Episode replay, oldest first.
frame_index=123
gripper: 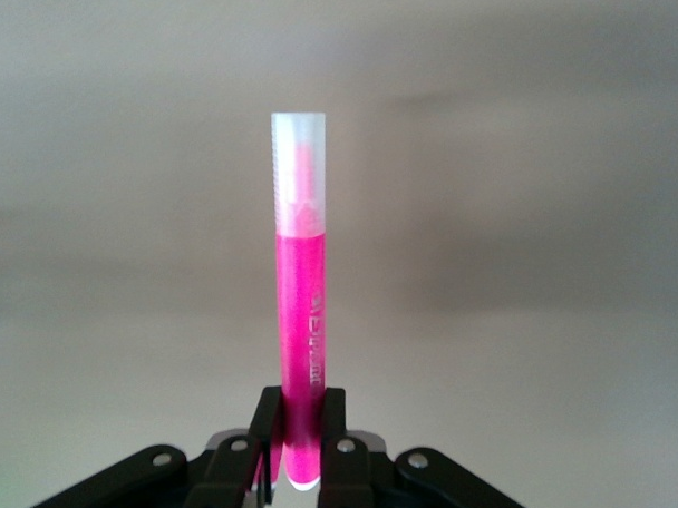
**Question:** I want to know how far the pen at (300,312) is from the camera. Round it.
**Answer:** 13 cm.

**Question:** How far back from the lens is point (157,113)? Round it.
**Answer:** 21 cm.

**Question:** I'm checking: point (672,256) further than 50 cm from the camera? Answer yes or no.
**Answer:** No.

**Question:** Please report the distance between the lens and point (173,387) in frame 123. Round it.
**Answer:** 31 cm.

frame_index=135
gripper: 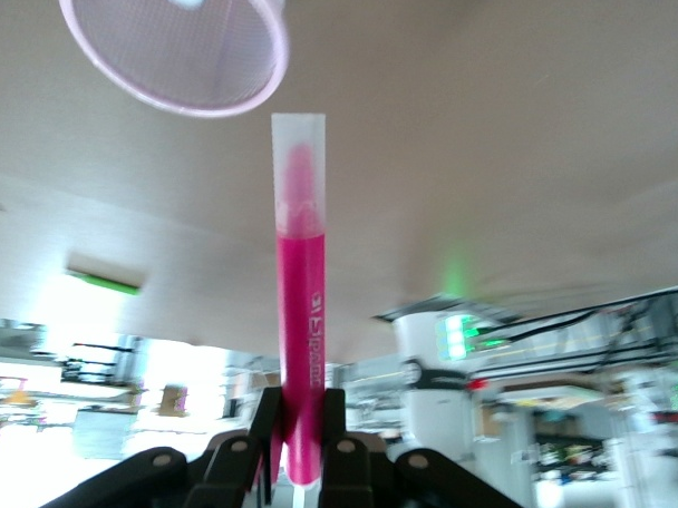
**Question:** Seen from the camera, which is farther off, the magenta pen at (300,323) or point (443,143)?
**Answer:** Point (443,143).

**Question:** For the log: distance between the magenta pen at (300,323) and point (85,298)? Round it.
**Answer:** 89 cm.

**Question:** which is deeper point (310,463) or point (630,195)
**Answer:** Point (630,195).

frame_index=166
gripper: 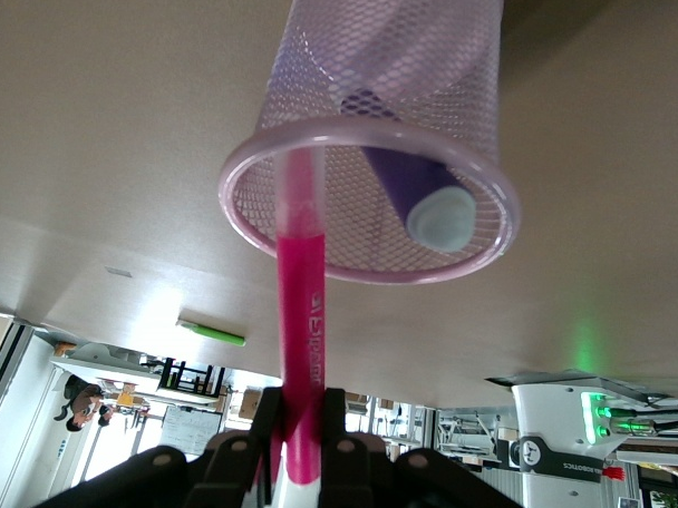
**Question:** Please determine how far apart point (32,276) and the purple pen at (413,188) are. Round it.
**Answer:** 69 cm.

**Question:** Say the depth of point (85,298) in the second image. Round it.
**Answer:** 86 cm.

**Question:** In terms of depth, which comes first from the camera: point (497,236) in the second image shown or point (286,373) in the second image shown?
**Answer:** Point (286,373) in the second image shown.

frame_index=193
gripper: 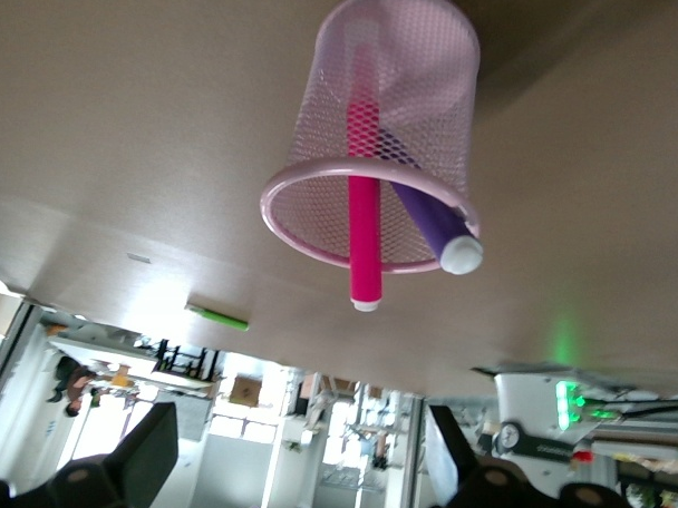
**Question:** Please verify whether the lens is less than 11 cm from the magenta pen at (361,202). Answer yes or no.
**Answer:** No.

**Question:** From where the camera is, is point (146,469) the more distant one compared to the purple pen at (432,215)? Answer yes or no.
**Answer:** No.

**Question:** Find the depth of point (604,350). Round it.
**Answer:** 60 cm.

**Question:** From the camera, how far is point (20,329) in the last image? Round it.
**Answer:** 102 cm.

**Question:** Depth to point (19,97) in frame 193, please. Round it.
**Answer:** 29 cm.

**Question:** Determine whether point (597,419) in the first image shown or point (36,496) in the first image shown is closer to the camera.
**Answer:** Point (597,419) in the first image shown.

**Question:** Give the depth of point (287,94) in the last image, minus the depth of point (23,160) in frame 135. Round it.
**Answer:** -18 cm.

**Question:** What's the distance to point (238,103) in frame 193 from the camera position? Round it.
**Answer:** 26 cm.

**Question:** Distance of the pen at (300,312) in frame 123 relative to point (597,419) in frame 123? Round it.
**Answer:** 24 cm.

